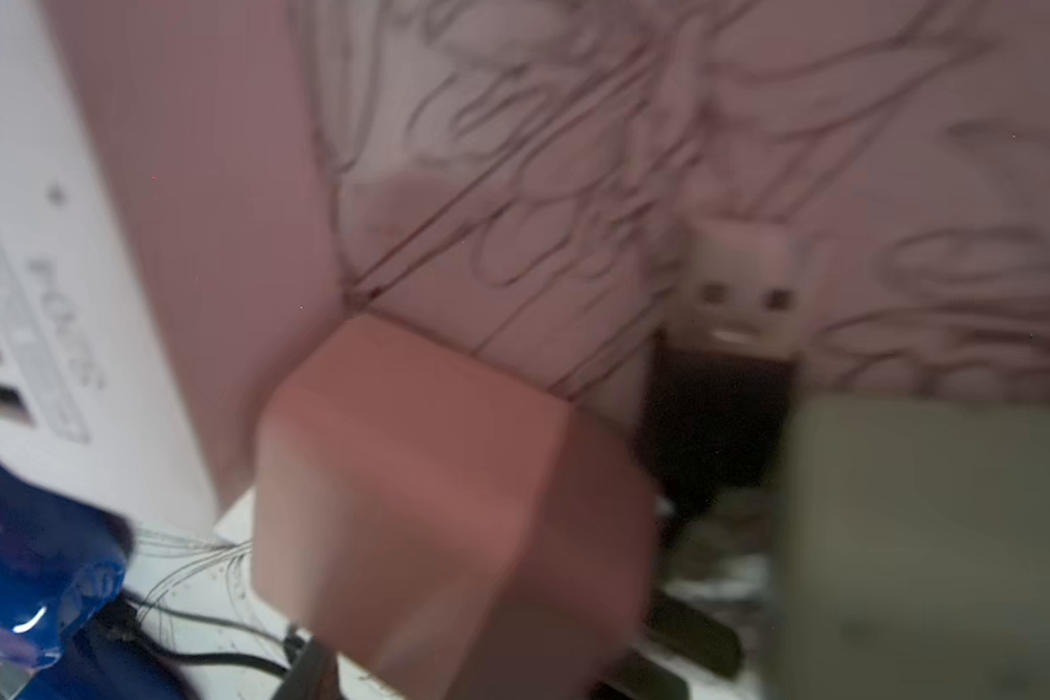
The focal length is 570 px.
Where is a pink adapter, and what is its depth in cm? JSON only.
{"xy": [442, 530], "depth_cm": 6.4}
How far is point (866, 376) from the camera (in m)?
0.06
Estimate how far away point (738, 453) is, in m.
0.07
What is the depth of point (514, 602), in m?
0.06
